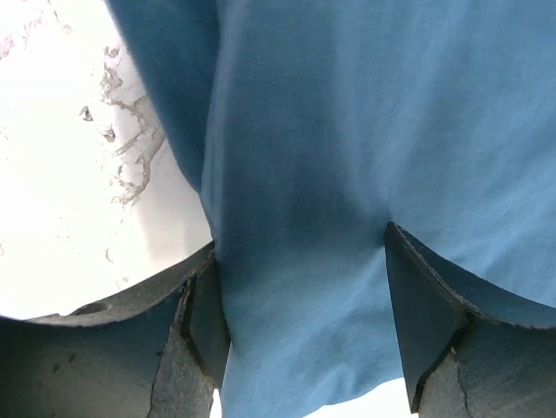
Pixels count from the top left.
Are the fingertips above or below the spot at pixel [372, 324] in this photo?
In the photo, the fingertips are above the spot at pixel [372, 324].
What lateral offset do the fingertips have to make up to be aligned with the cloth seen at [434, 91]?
The lateral offset of the cloth seen at [434, 91] from the gripper fingertips is 4.4 centimeters right.
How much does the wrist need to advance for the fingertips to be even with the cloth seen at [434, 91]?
The forward distance from the fingertips along the gripper's axis to the cloth seen at [434, 91] is 3.4 centimeters.
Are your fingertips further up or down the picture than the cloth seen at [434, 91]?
The fingertips are further down in the picture.
